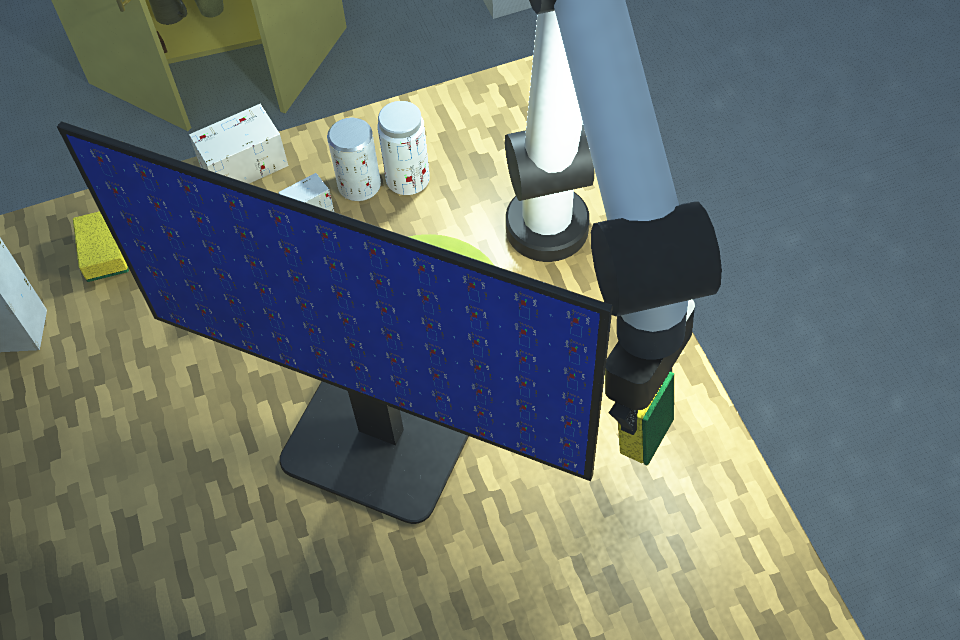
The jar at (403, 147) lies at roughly 1.67 m from the camera.
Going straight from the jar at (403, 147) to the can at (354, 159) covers 0.07 m.
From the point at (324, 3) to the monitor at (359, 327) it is 1.83 m.
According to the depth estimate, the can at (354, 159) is 1.68 m from the camera.
